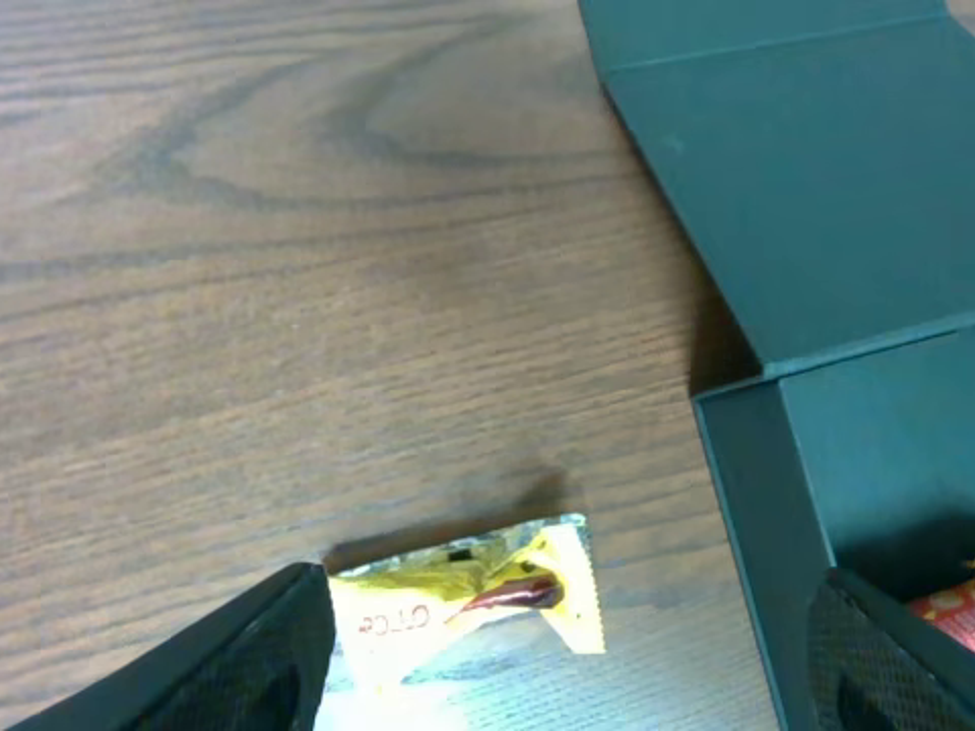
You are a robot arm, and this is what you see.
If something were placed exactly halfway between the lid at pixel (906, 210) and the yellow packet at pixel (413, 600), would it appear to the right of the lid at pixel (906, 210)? no
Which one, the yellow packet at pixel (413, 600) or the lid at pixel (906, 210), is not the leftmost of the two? the lid
